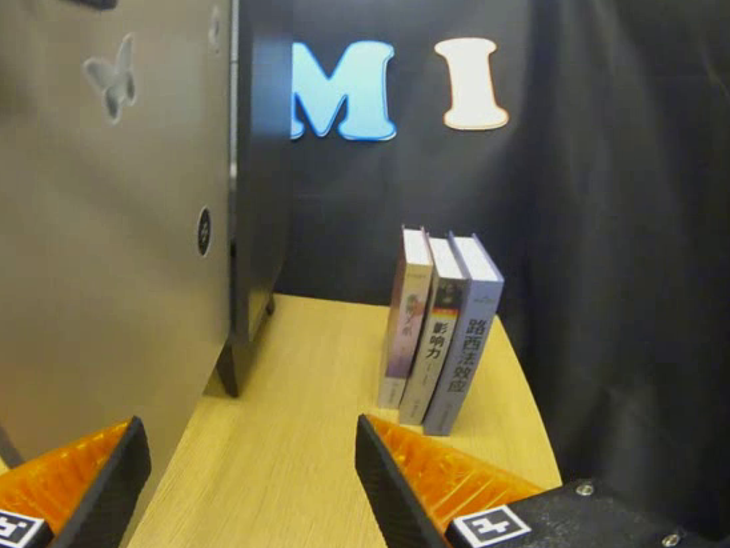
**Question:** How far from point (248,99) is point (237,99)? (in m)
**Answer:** 0.011 metres

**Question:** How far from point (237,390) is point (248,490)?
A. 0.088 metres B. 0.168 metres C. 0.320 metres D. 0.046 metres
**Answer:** B. 0.168 metres

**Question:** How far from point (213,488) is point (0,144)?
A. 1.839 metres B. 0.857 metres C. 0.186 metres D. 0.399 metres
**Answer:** D. 0.399 metres

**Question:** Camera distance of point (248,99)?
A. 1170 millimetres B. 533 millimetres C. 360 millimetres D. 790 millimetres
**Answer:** C. 360 millimetres

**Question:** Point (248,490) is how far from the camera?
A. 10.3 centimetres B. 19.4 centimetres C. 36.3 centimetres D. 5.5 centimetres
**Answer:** C. 36.3 centimetres

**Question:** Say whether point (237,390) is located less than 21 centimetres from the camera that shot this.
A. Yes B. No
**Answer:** B. No

